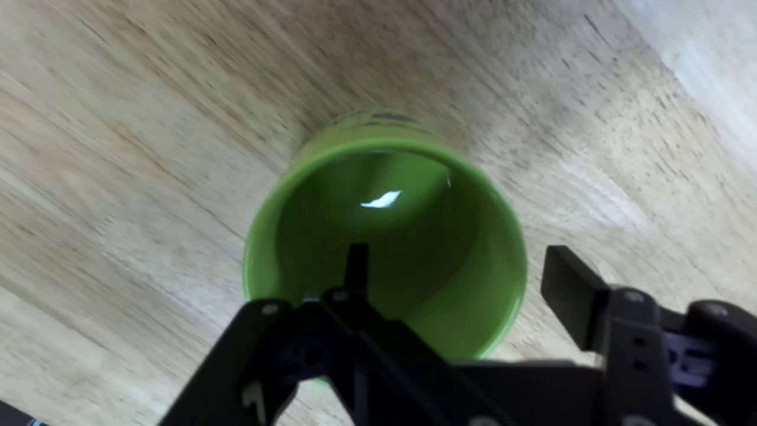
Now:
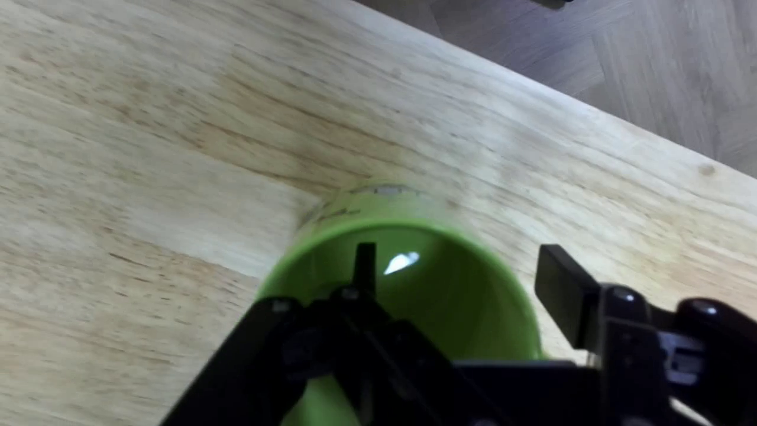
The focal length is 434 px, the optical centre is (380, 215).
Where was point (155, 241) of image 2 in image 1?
[634, 19]
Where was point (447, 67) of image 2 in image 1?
out of view
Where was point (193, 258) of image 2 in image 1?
[654, 54]
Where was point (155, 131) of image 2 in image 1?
out of view
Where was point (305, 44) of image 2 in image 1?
out of view
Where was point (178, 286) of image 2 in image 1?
[622, 78]
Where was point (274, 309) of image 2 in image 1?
on the gripper
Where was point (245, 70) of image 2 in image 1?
out of view
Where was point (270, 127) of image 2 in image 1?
out of view
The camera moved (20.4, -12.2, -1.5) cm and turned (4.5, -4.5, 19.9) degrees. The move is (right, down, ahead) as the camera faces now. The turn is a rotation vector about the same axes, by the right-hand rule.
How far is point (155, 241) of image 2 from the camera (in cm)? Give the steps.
Match in image 1: (634, 19)
Lens distortion: small
Corrected for the turn = (634, 19) rotated by (-4.5, 4.5, -19.9) degrees = (592, -29)
Shift in x = 592 − 155 = 437 px
Pixels from centre = 592 − 380 = 212 px
Depth = (focal length × move right − pixels from centre × move ahead) ÷ shift = (434 × 20.4 − 212 × (-1.5)) ÷ 437 = (8853.6 − (-318)) ÷ 437 = 9171.6 ÷ 437 = 21.0 cm
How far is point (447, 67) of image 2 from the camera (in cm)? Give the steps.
Match in image 1: out of view, so can't triangulate
Depth ≈ 19.9 cm
